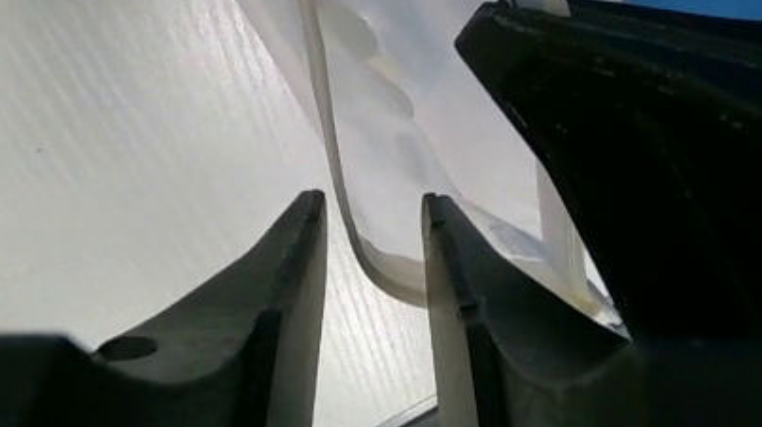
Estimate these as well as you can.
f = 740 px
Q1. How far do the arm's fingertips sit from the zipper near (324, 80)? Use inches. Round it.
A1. About 4 inches from the zipper near (324, 80).

